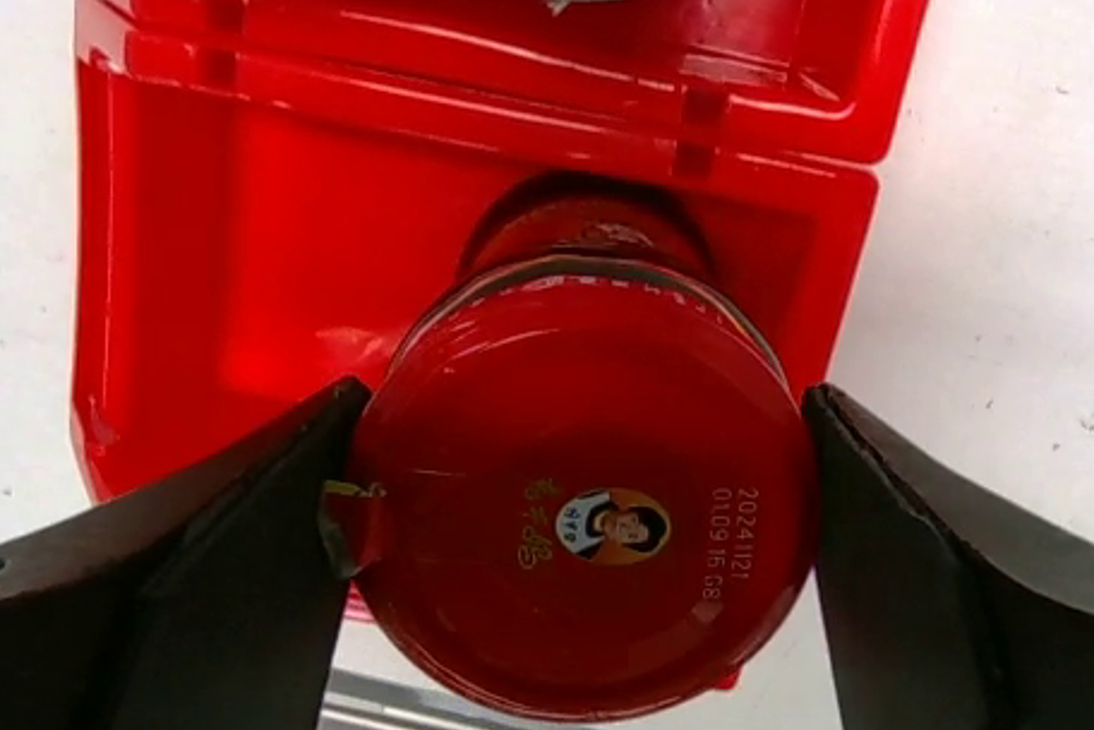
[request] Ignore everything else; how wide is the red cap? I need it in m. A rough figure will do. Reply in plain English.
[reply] Close to 0.06 meters.
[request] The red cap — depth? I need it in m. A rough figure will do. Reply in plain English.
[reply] Somewhere near 0.12 meters.
